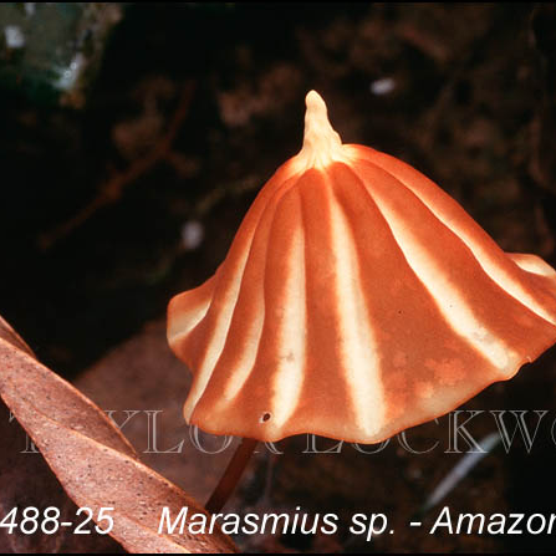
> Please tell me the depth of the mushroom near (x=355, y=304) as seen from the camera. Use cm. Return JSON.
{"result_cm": 6.6}
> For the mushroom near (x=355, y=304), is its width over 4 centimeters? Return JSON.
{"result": false}
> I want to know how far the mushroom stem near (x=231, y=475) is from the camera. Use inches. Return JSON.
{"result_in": 2.8}
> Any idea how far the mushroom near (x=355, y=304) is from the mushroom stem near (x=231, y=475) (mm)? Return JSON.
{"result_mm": 14}
